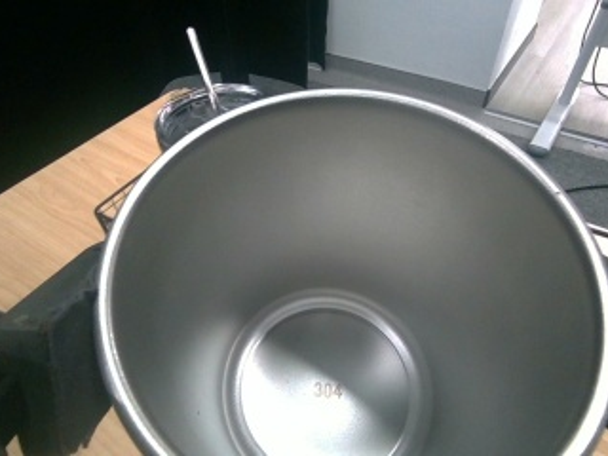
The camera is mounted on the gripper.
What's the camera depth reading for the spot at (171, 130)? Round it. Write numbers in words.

Twenty-seven centimetres

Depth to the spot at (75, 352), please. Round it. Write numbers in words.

Six centimetres

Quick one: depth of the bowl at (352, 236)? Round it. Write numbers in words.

Ten centimetres

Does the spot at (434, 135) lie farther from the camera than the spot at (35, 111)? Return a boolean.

False

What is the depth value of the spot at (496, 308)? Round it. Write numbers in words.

Nine centimetres

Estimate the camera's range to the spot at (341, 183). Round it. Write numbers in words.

Ten centimetres

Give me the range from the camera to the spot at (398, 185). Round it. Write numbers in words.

Nine centimetres

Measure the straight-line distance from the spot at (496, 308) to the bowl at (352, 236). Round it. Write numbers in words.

Four centimetres

